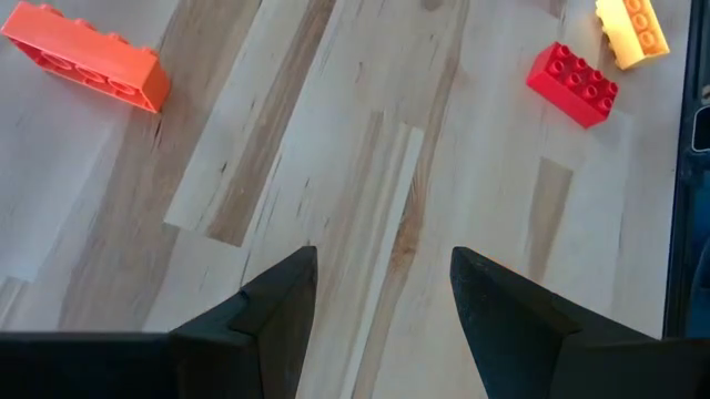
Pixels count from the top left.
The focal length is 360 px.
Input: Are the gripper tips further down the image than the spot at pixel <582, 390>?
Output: No.
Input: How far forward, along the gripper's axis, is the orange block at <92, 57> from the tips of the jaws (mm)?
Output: 89 mm.
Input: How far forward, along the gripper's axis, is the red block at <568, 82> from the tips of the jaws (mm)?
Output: 180 mm.
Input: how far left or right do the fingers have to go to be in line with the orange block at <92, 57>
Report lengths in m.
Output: Best guess: 0.139 m to the left.
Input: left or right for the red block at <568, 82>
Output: Right, judging by the image.
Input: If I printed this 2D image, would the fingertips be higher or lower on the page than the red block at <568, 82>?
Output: The fingertips are lower in the 2D image.
